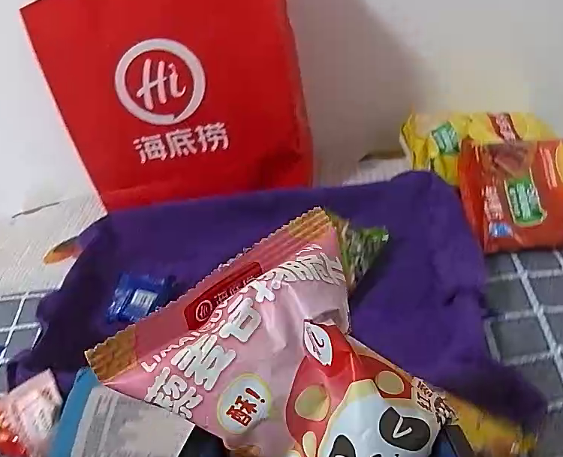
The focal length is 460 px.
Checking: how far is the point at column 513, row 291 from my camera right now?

That's 316 mm.

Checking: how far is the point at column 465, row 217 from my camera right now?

That's 349 mm.

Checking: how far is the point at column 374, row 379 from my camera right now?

That's 96 mm.

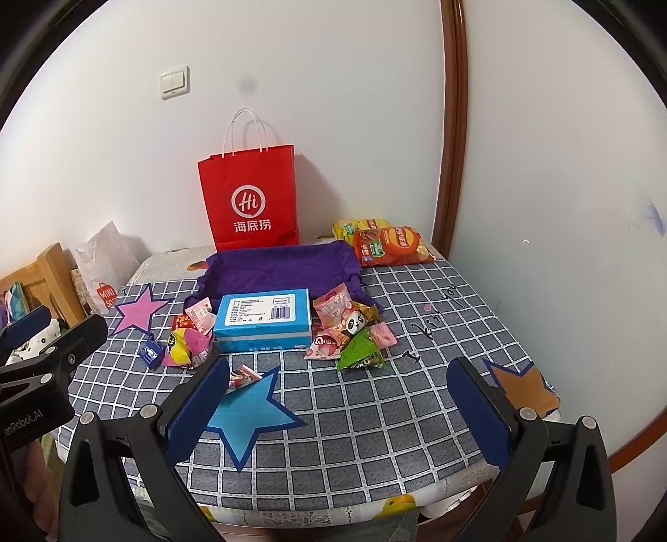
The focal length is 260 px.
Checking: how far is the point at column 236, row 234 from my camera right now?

That's 611 mm.

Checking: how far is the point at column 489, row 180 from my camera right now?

That's 562 mm.

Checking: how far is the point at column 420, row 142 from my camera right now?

That's 660 mm.

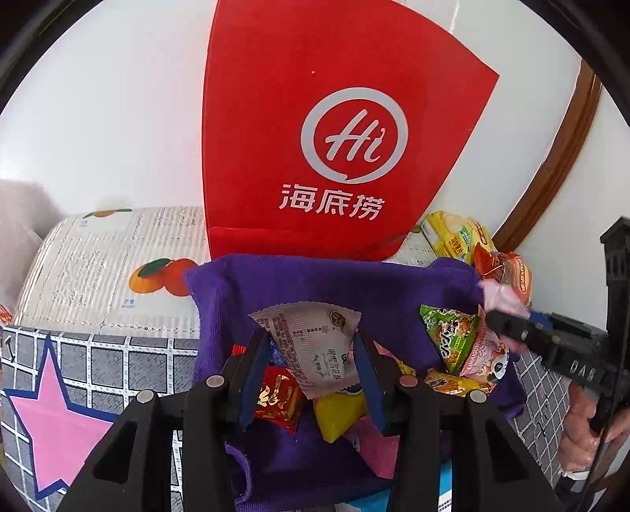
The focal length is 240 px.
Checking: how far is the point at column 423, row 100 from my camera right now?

That's 132 mm.

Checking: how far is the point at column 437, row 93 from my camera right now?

That's 126 mm.

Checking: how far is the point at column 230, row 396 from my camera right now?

That's 67 mm.

